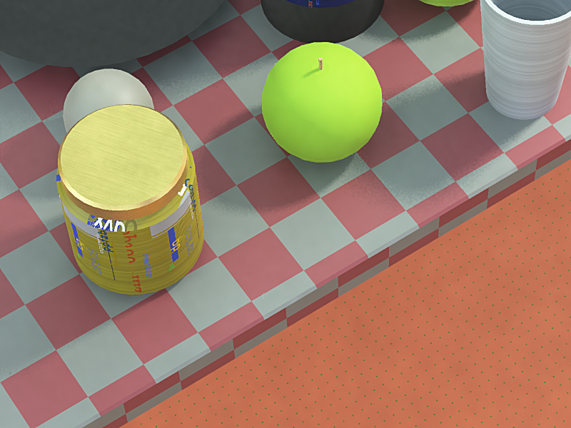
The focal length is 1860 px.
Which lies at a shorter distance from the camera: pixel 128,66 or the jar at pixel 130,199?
The jar at pixel 130,199.
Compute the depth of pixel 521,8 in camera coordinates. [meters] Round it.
1.2 m.
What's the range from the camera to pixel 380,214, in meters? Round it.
1.2 m.
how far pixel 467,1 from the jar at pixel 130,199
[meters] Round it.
0.3 m.
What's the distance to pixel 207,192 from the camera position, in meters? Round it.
1.2 m.
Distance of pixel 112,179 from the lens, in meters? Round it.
1.1 m.
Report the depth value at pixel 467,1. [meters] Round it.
1.3 m.
